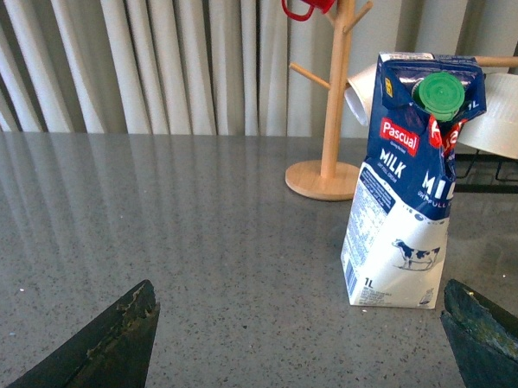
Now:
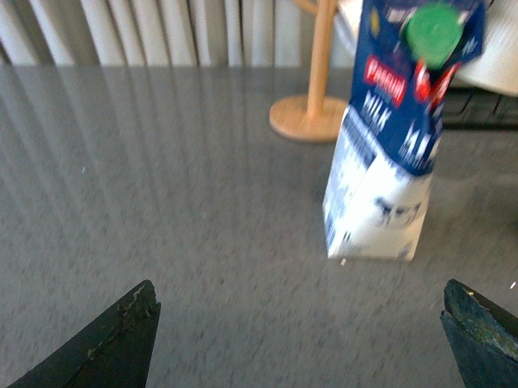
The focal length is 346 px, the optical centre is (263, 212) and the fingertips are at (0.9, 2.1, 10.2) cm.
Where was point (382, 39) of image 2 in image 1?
[396, 100]
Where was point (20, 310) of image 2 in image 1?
[43, 351]
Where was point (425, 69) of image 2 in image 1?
[436, 124]
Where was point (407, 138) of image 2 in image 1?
[424, 184]
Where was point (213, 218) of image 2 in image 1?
[234, 267]
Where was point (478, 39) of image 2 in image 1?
[479, 102]
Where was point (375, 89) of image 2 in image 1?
[391, 143]
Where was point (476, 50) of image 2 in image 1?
[479, 109]
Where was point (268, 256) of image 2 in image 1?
[290, 303]
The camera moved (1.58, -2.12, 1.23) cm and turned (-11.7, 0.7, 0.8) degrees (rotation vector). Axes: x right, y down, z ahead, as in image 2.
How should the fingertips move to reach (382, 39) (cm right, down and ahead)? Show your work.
Match in image 1: (396, 100)
Lens distortion: small
Without the rotation = (396, 100) rotated by (11.7, -0.7, -0.8) degrees = (401, 14)
Parallax in y = 14 - 39 = -25 px
Pixels from centre = 14 - 212 = -198 px
Depth = (focal length · move down - pixels from centre · move ahead) / parallax = (346 · (-2.12) - (-198) · 1.23) / (-25) = (-733.52 - (-243.54)) / (-25) = -489.98 / (-25) = 19.6 cm
Right of the camera = (x - centre x) · depth / focal length = (382 - 263) · 19.6 / 346 = 6.7 cm
Down from the camera = (y - centre y) · depth / focal length = (39 - 212) · 19.6 / 346 = -9.8 cm
Offset = (right, down, depth) - fingertips = (6.7, -9.8, 19.6) - (0.9, 2.1, 10.2) = (5.8, -11.9, 9.4) cm
Would closing now pinch that exact spot? no
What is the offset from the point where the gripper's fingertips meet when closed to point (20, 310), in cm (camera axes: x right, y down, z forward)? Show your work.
Match in image 1: (43, 351)
Lens distortion: small
Without the rotation = (43, 351) rotated by (11.7, -0.7, -0.8) degrees = (51, 278)
Parallax in y = 278 - 310 = -32 px
Pixels from centre = 278 - 212 = 66 px
Depth = (focal length · move down - pixels from centre · move ahead) / parallax = (346 · (-2.12) - 66 · 1.23) / (-32) = (-733.52 - 81.18) / (-32) = -814.7 / (-32) = 25.5 cm
Right of the camera ≈ -18.1 cm
Down from the camera ≈ 7.3 cm
Offset = (right, down, depth) - fingertips = (-18.1, 7.3, 25.5) - (0.9, 2.1, 10.2) = (-19.0, 5.2, 15.3) cm
Would closing now pinch that exact spot? no
